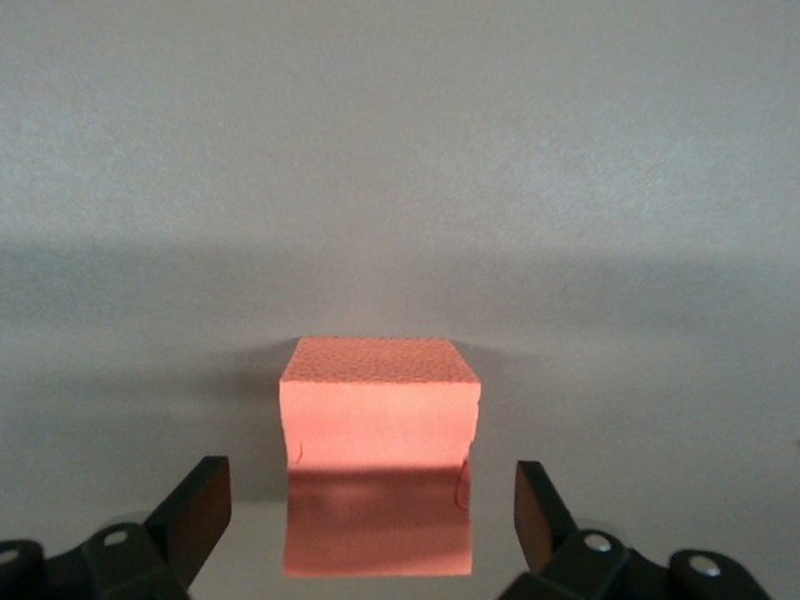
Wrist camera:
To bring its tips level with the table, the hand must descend 35 mm.
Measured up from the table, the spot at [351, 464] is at 59 mm.
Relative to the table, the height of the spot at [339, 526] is 58 mm.
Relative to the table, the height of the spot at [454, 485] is 57 mm.
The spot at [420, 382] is 56 mm above the table.
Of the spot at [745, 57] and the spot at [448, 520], the spot at [745, 57] is lower.
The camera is 189 mm above the table.
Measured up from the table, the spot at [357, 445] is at 59 mm.
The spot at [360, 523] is 58 mm above the table.
